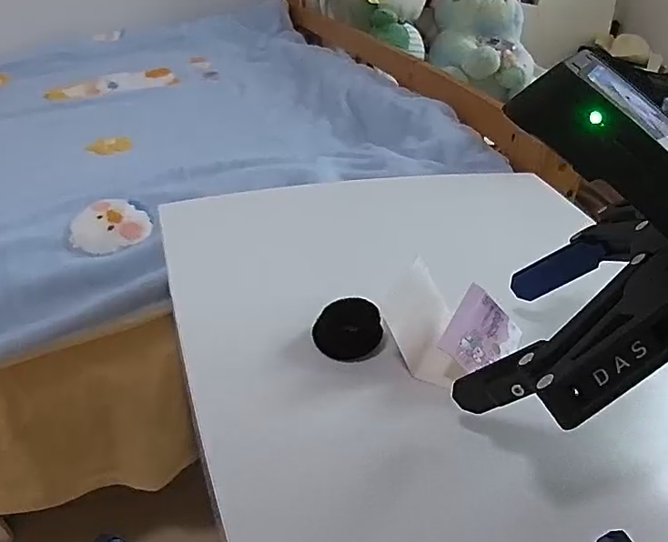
camera depth of pixel (419, 277) (cm) = 29.9
camera depth of pixel (150, 464) (cm) = 55.6
camera depth of pixel (239, 408) (cm) = 25.4
camera depth of pixel (542, 456) (cm) = 23.6
camera depth of pixel (419, 327) (cm) = 28.1
camera depth of pixel (550, 381) (cm) = 18.2
pixel (440, 536) depth estimate (cm) = 20.1
